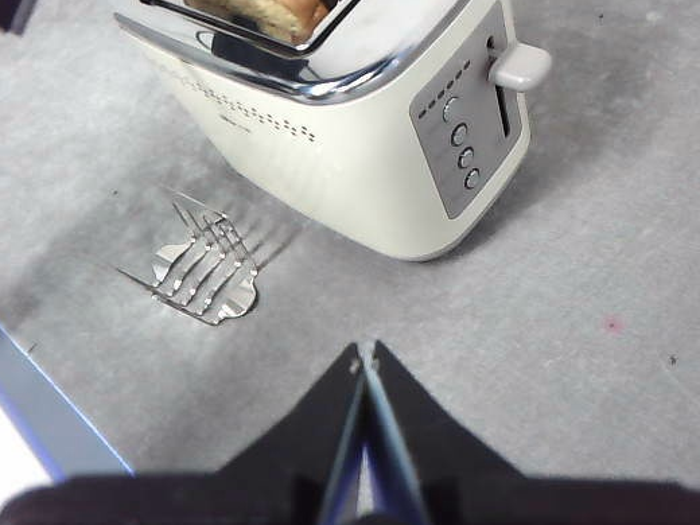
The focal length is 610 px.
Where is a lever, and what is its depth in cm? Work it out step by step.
Position in the image: (520, 63)
Endpoints: (497, 60), (546, 75)
Apparent size = sqrt((546 - 497)^2 + (75 - 60)^2) = 51 px
Real size: about 2.7 cm
Distance from the camera = focal length * real size / apparent size = 610 * 2.7 / 51 = 32.3 cm
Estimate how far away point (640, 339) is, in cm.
35.3
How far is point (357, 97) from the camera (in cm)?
28.9
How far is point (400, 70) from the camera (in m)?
0.288
